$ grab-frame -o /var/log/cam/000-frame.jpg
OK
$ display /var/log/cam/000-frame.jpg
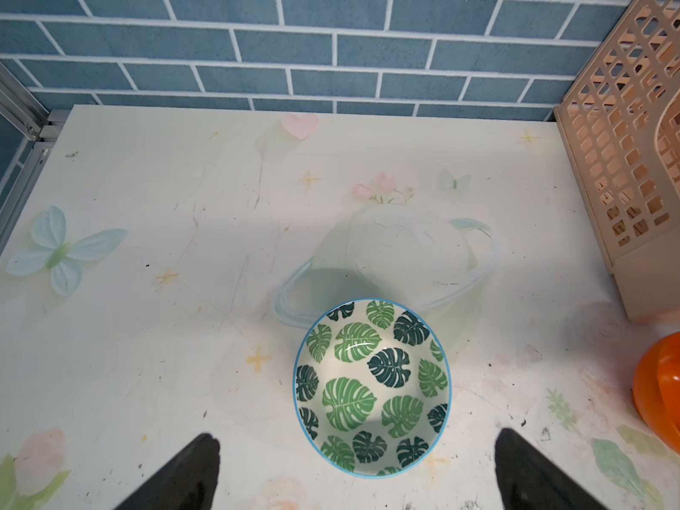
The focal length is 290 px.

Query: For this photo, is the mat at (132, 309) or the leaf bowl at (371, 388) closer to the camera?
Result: the leaf bowl
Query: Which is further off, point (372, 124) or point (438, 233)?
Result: point (372, 124)
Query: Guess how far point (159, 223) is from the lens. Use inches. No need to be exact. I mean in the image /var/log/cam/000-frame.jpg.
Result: 14 in
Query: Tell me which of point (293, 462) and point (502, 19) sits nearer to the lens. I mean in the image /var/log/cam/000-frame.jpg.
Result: point (293, 462)
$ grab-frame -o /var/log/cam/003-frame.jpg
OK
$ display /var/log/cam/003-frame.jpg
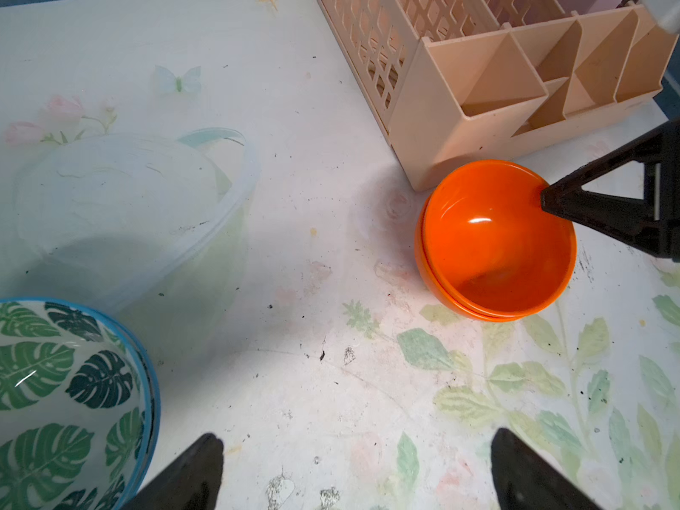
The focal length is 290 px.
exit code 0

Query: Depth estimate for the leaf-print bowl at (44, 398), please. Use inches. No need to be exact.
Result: 7 in
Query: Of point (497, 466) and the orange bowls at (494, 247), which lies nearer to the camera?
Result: point (497, 466)
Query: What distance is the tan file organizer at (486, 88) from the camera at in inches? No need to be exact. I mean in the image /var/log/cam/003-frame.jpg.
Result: 9 in
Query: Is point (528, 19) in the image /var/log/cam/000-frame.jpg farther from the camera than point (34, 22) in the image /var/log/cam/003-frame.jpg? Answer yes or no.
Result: yes
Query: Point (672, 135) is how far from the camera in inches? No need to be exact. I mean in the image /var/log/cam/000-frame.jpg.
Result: 12 in
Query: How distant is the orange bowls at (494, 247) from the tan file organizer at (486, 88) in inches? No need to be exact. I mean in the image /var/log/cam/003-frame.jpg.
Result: 5 in
